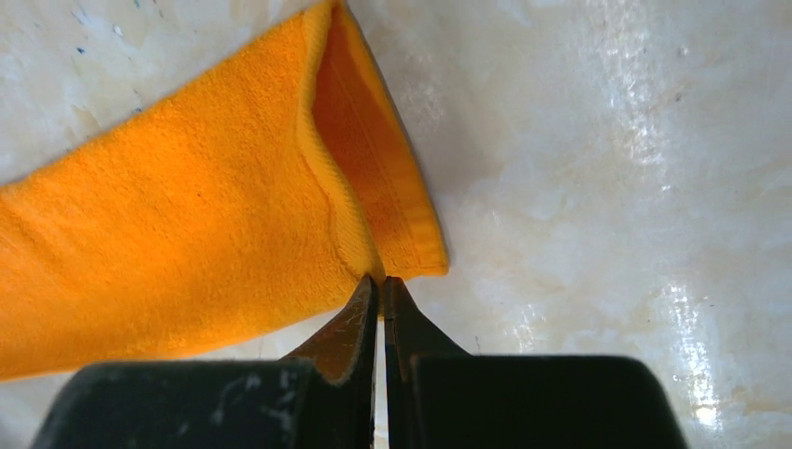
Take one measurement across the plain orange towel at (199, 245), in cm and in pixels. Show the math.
Actual span ≈ 13.6 cm
Opposite edges: (153, 106), (232, 342)
Apparent span = √((232 − 153)² + (342 − 106)²) = 249 px
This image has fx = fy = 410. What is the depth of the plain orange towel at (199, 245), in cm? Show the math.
Distance = focal length × actual span ÷ apparent span = 410 × 13.6 ÷ 249 = 22.4 cm
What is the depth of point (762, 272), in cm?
15.9
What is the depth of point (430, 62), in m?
0.152
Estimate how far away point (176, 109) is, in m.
0.184
